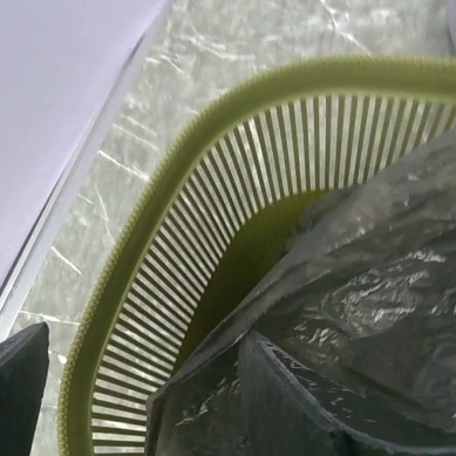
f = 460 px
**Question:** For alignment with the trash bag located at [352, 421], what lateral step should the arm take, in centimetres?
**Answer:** right: 3.9

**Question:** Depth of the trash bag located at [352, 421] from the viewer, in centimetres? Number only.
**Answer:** 7.6

